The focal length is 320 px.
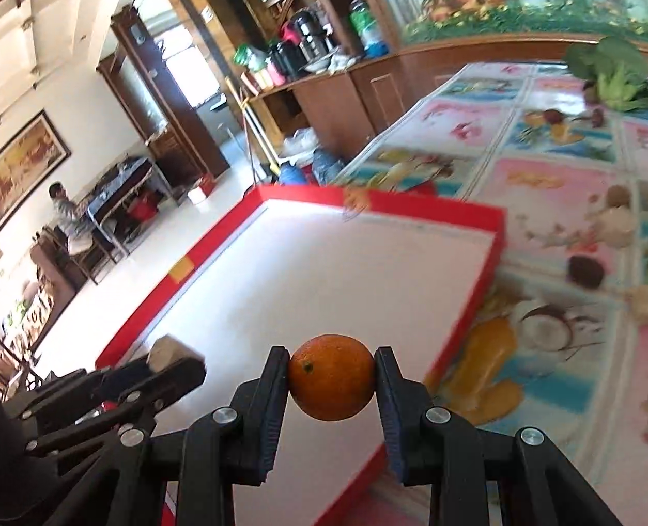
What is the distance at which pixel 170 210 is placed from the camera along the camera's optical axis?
341.5 centimetres

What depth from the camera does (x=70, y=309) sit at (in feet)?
9.525

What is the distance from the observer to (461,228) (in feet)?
0.654

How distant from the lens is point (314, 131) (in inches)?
66.63

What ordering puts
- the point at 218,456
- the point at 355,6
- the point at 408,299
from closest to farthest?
the point at 218,456 < the point at 408,299 < the point at 355,6

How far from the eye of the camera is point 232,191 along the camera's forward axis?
2832mm

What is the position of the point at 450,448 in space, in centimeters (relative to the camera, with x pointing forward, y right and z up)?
(6.1, 3.0, -4.3)

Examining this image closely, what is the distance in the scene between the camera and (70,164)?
329.5 cm

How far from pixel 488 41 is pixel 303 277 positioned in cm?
124.2

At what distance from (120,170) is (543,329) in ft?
13.822

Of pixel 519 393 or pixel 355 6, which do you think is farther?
pixel 355 6

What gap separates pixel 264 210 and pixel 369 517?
30.4 centimetres

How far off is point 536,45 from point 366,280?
1222mm

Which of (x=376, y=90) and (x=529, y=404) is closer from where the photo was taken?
(x=529, y=404)

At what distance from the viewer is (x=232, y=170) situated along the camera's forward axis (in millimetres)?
3388

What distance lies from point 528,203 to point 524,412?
0.543 feet

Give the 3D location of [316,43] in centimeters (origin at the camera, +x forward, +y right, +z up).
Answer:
(146.0, -4.9, 121.5)

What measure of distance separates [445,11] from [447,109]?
1.044m

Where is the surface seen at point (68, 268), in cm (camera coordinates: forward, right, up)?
(299.8, -315.3, -3.4)

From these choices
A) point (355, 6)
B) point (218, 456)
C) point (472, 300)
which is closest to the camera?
point (218, 456)

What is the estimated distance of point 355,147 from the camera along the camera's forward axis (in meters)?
1.598

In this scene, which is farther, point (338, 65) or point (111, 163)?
point (111, 163)

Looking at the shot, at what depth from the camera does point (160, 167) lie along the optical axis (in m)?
3.708
